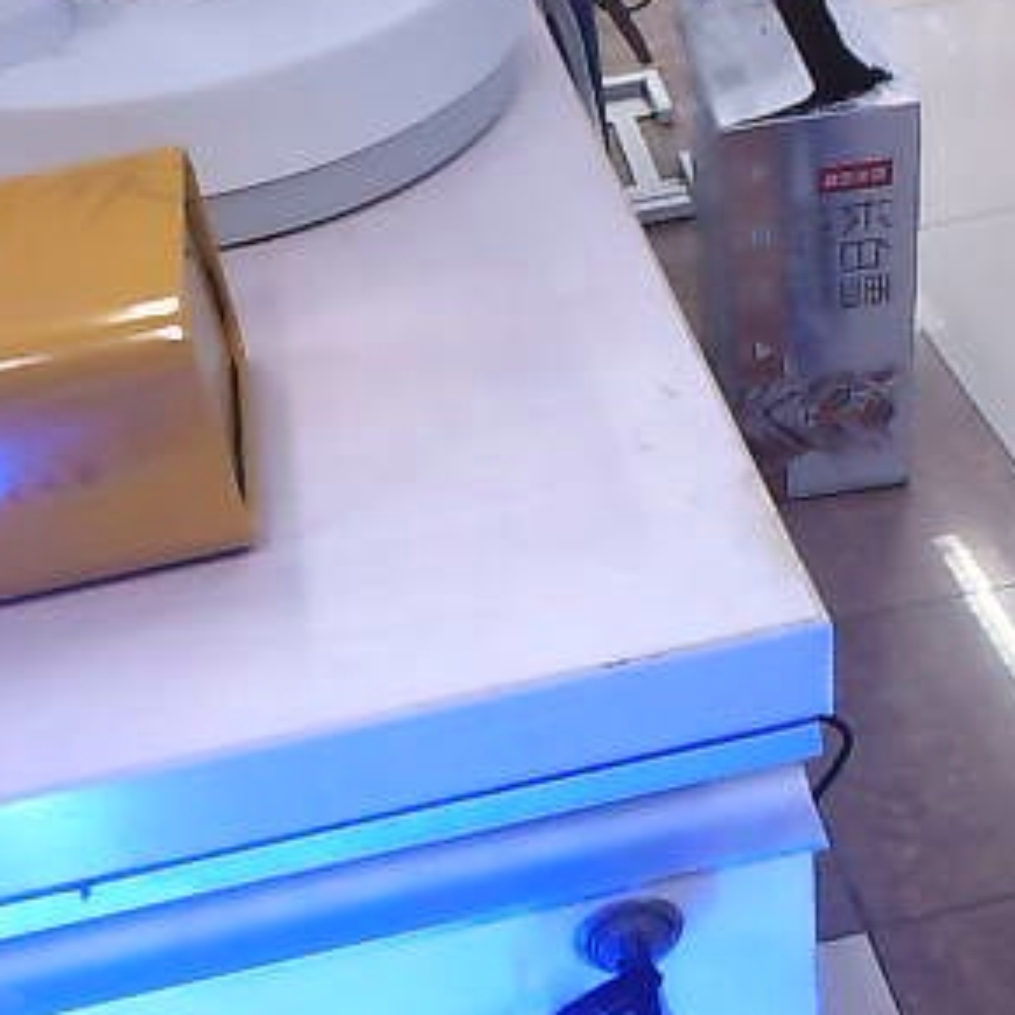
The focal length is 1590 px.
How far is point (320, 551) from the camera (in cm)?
33.1
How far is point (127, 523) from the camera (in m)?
0.320
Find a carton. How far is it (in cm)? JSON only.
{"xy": [803, 124], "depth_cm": 125.0}
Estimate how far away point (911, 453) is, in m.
1.479
